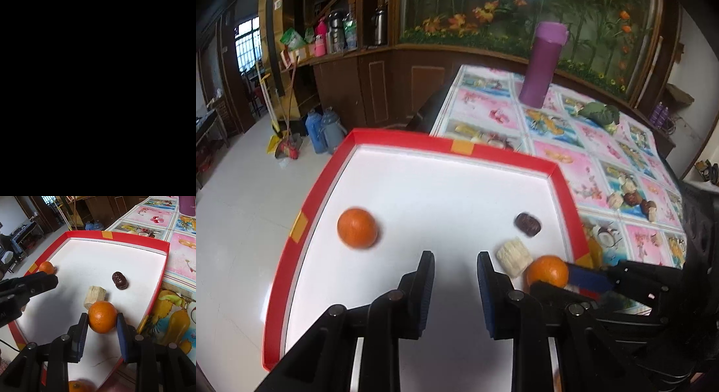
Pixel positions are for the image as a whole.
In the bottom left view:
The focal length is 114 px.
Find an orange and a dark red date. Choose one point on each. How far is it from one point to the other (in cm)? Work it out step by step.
Orange: pixel (102, 317), depth ≈ 10.8 cm
Dark red date: pixel (119, 280), depth ≈ 14.8 cm
Gap across the image ≈ 4.4 cm
Depth gap = 14.8 - 10.8 = 4.0 cm
Straight-line distance = sqrt(gap across the image^2 + depth gap^2) = sqrt(4.4^2 + 4.0^2) = 5.9 cm
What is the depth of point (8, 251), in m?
2.219
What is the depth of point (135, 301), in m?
0.141
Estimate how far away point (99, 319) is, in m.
0.108
